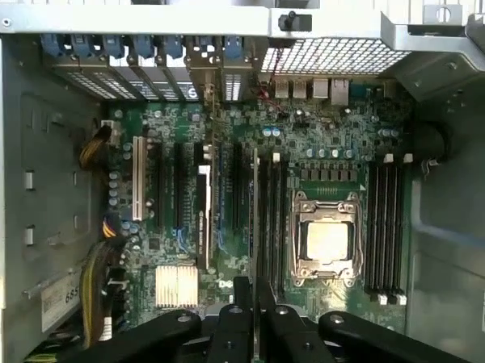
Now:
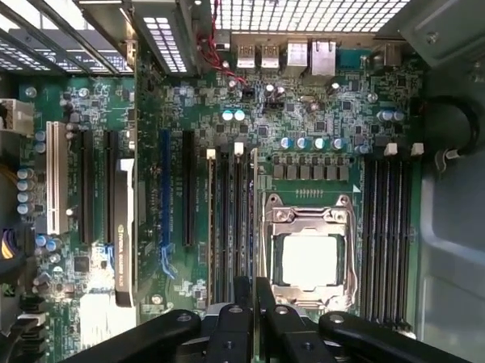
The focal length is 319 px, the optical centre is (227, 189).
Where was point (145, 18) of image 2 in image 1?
[226, 74]
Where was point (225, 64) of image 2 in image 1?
[266, 95]
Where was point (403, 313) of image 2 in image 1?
[398, 282]
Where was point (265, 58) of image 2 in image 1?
[296, 90]
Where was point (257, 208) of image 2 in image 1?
[287, 201]
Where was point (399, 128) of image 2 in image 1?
[395, 142]
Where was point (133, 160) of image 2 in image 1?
[210, 167]
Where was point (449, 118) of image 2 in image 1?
[431, 136]
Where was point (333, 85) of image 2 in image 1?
[346, 110]
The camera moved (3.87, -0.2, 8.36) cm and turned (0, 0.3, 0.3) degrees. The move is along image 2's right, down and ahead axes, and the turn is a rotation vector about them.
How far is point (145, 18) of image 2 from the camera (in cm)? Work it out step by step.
Same point in image 1: (226, 74)
Lens distortion: small
With the camera's turn undone = (226, 74) rotated by (0, -0.3, -0.3) degrees = (224, 74)
Parallax in x = 224 - 145 = 79 px
Pixels from centre = 224 - 227 = -3 px
Depth = (focal length * move right - pixels from centre * move ahead) / parallax = (319 * 3.87 - (-3) * 8.36) / 79 = (1234.53 - (-25.08)) / 79 = 1259.61 / 79 = 15.9 cm
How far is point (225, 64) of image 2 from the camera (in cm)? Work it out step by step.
Same point in image 1: (266, 95)
Lens distortion: small
With the camera's turn undone = (266, 95) rotated by (0, -0.3, -0.3) degrees = (264, 95)
Parallax in x = 264 - 225 = 39 px
Pixels from centre = 264 - 227 = 37 px
Depth = (focal length * move right - pixels from centre * move ahead) / parallax = (319 * 3.87 - 37 * 8.36) / 39 = (1234.53 - 309.32) / 39 = 925.21 / 39 = 23.7 cm
